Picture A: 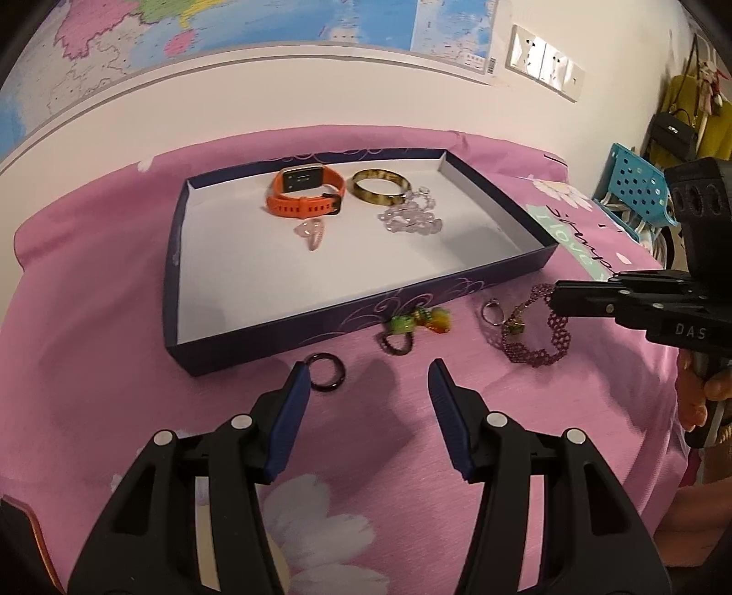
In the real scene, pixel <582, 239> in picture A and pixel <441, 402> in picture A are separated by 13.3 inches, point to point.
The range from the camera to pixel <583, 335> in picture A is 7.1 inches.
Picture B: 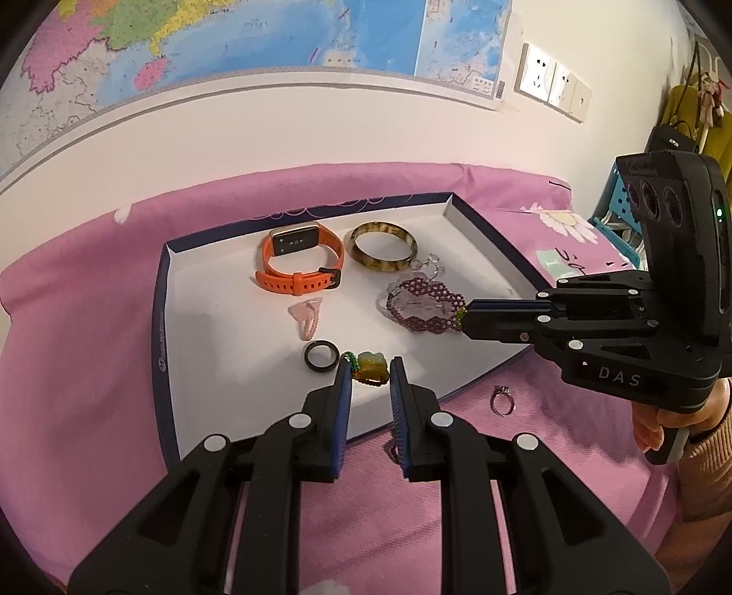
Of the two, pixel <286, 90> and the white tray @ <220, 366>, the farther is pixel <286, 90>.
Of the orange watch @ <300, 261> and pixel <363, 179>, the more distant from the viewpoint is pixel <363, 179>.
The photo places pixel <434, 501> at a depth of 4.8 inches.
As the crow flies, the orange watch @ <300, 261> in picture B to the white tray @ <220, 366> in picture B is 4.2 inches.
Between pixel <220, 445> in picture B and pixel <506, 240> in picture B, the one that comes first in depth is pixel <220, 445> in picture B.
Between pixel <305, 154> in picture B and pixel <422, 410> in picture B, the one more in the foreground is pixel <422, 410> in picture B.
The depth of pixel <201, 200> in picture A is 8.7 inches.
